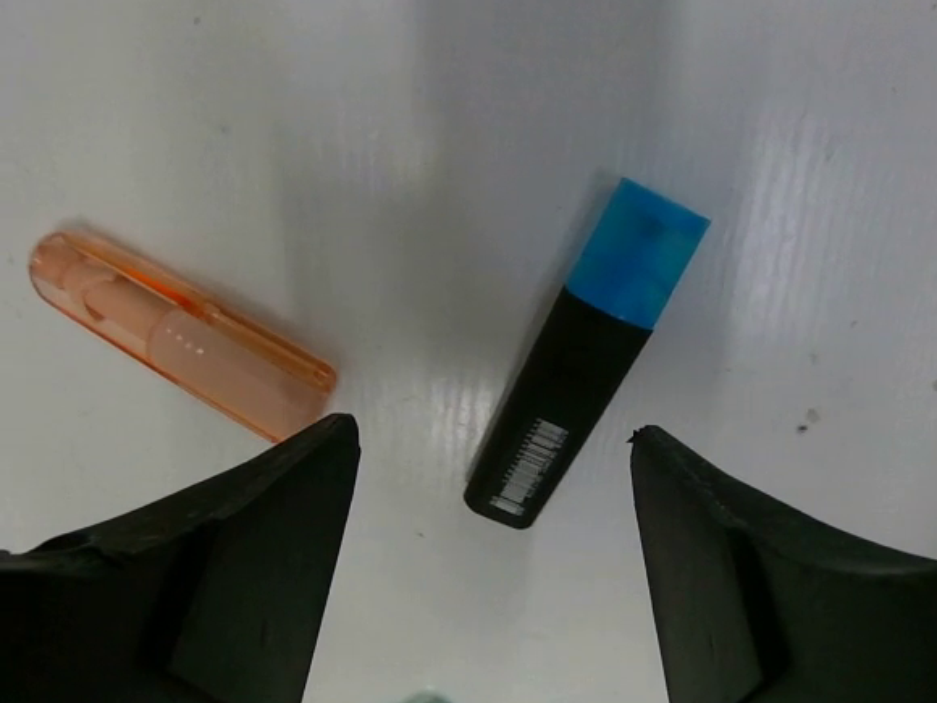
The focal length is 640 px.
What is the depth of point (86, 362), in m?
0.183
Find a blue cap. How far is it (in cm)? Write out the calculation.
Pixel: (638, 254)
Opposite edges: (606, 312), (666, 199)
Apparent span = sqrt((666 - 606)^2 + (312 - 199)^2) = 128 px
Actual span ≈ 3.2 cm
Depth = focal length * actual span / apparent span = 640 * 3.2 / 128 = 16.0 cm
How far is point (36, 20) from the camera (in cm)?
15.3
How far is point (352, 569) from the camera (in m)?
0.210
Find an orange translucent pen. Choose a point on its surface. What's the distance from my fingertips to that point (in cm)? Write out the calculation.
Where the fingertips would meet: at (491, 435), depth ≈ 14.9 cm
Orange translucent pen: at (178, 335), depth ≈ 17.0 cm
Ahead = object depth - fingertip depth = 17.0 - 14.9 = 2.1 cm
Right of the fingertips ≈ -8.5 cm
Down from the fingertips ≈ -2.5 cm
Straight-line distance = sqrt(ahead^2 + right^2 + down^2) = sqrt(2.1^2 + (-8.5)^2 + (-2.5)^2) = 9.1 cm
